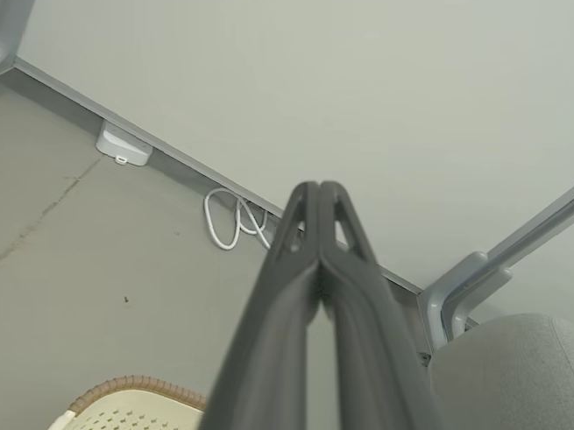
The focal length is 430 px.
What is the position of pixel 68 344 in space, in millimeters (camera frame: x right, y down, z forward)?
(-271, 161, 584)

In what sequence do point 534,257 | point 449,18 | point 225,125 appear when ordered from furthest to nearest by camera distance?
point 534,257 > point 225,125 > point 449,18

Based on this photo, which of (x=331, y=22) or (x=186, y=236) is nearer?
(x=331, y=22)

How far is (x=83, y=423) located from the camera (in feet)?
1.409

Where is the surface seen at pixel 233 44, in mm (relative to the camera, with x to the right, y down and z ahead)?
(-86, -275, 675)

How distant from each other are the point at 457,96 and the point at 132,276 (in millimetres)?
596

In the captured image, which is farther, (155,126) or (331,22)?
(155,126)

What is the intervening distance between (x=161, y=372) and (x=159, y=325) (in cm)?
7.0

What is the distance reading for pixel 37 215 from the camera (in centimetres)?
66.9

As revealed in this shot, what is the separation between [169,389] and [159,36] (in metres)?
0.522

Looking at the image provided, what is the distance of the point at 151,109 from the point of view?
76.9 centimetres

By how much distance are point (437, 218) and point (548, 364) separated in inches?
13.58

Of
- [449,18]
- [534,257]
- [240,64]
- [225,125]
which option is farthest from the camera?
[534,257]

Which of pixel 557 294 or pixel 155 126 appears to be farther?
pixel 557 294

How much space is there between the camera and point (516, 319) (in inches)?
26.25

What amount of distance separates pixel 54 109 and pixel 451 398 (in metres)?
0.851

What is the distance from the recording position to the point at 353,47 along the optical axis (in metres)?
0.654

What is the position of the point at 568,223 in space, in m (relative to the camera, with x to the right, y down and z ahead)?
(0.571, 0.021, 0.820)

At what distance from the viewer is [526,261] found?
90.1 cm

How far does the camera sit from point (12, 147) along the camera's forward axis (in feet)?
2.354

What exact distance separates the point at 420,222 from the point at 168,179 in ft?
1.681

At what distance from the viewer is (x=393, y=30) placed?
629 millimetres

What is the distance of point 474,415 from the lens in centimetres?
61.7
